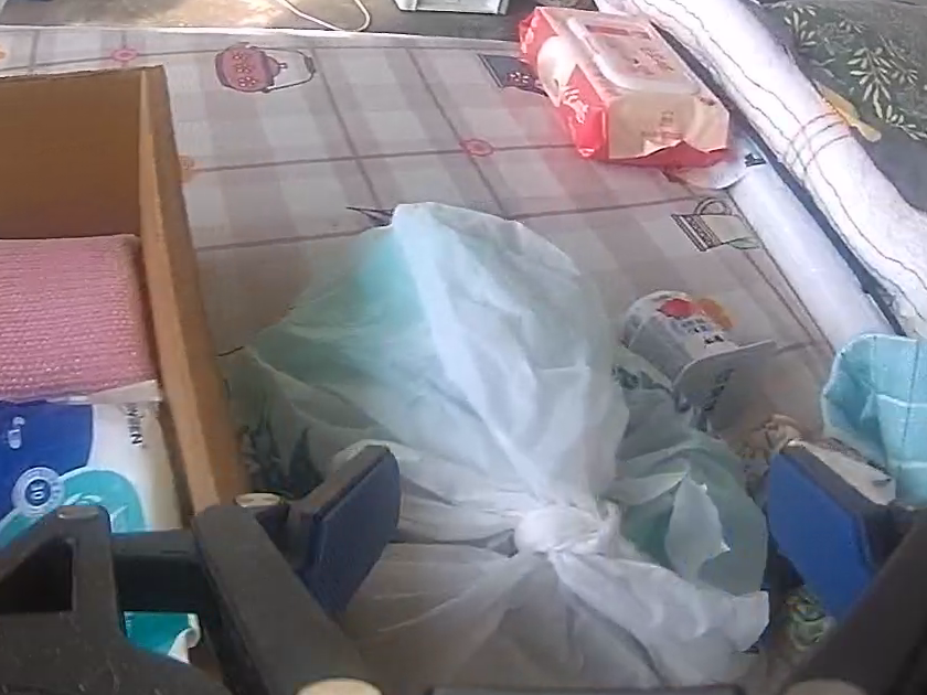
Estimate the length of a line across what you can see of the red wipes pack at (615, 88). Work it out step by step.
True span: about 14.4 cm
Endpoints: (535, 80), (718, 99)
Apparent span = sqrt((718 - 535)^2 + (99 - 80)^2) = 184 px
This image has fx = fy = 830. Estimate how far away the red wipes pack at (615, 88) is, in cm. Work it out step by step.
Distance from the camera = focal length * true span / apparent span = 830 * 14.4 / 184 = 65.0 cm
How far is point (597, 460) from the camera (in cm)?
27.3
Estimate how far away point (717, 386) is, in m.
0.415
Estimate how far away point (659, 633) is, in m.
0.254
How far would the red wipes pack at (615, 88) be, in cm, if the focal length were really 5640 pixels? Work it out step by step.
Distance from the camera = focal length * true span / apparent span = 5640 * 14.4 / 184 = 441.4 cm
